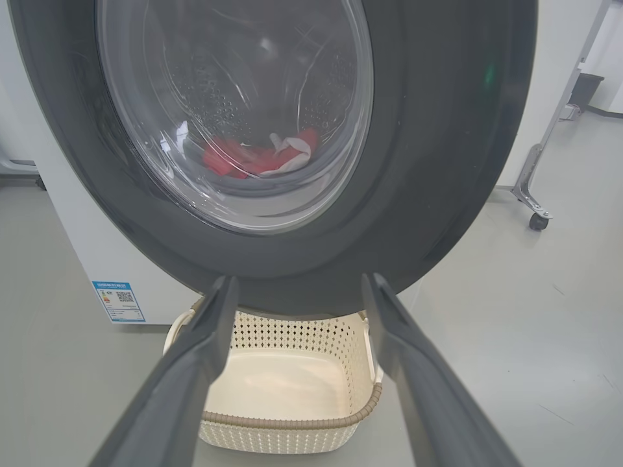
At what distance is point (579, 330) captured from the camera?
647mm

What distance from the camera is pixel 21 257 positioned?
2.209 ft

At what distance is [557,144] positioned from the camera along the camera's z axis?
1.65 metres

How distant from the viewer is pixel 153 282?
473mm

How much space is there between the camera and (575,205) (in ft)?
3.60

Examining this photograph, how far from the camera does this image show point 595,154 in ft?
5.15

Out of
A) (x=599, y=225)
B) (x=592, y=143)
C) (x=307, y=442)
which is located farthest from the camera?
(x=592, y=143)

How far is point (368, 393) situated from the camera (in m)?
0.39

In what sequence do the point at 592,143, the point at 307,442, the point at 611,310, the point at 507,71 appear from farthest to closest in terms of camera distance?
the point at 592,143, the point at 611,310, the point at 307,442, the point at 507,71

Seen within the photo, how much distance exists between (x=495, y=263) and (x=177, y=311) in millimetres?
727

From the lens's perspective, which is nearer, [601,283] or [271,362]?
[271,362]

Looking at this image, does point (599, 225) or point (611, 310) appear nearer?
point (611, 310)

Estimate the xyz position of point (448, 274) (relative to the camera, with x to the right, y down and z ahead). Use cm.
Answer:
(31.3, 9.4, 75.0)

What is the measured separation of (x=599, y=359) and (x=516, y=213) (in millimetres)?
522

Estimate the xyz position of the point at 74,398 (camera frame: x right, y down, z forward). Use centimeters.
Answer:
(-34.8, 24.4, 44.4)

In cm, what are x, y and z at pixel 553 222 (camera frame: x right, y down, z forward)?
(73.1, -3.4, 98.8)

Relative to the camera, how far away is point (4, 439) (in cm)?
38.8

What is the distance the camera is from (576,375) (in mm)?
559

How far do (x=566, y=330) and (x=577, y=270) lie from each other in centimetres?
24.6

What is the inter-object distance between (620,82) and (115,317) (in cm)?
319.0

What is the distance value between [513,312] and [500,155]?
616mm

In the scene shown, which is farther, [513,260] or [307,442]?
[513,260]

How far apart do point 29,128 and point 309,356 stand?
1.595ft
